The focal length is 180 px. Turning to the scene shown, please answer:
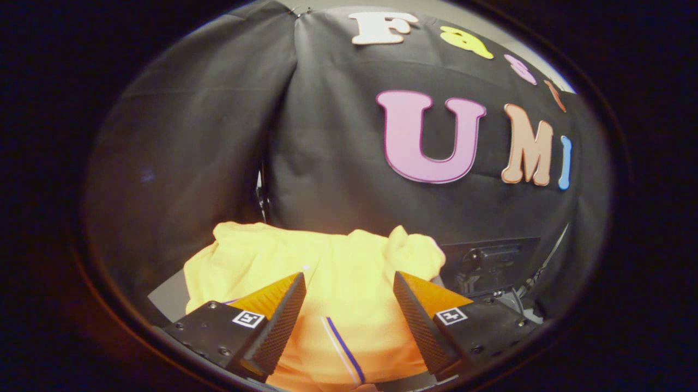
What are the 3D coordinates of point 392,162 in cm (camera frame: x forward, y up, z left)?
(47.9, 13.1, -11.0)

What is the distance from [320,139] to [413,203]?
0.354 m

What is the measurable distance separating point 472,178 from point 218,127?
70.8 cm

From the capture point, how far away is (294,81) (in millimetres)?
408

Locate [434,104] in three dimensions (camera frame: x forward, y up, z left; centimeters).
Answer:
(37.5, 30.9, -22.1)

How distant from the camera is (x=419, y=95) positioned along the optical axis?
374 mm

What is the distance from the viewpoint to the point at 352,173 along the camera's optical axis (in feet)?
1.692

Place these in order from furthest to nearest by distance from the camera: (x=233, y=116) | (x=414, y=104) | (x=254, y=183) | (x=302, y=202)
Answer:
1. (x=302, y=202)
2. (x=254, y=183)
3. (x=414, y=104)
4. (x=233, y=116)

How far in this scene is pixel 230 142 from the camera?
1.134 ft

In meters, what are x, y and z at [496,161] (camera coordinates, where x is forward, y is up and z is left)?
(0.401, 0.148, -0.438)

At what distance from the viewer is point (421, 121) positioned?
1.338 feet

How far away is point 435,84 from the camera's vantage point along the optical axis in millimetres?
345

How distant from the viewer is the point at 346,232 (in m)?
0.598

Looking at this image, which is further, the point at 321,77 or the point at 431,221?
the point at 431,221

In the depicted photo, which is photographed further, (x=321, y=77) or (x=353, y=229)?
(x=353, y=229)

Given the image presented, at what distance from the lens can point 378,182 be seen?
1.688ft

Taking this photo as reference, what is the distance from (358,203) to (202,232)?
0.459m

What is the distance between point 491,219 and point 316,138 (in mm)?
661

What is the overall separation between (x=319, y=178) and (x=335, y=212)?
0.438 ft

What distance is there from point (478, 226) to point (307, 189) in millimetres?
605

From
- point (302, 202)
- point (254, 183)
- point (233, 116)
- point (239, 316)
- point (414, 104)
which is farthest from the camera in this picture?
point (302, 202)

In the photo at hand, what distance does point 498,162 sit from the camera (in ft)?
1.316

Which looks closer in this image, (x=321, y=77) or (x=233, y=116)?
(x=233, y=116)
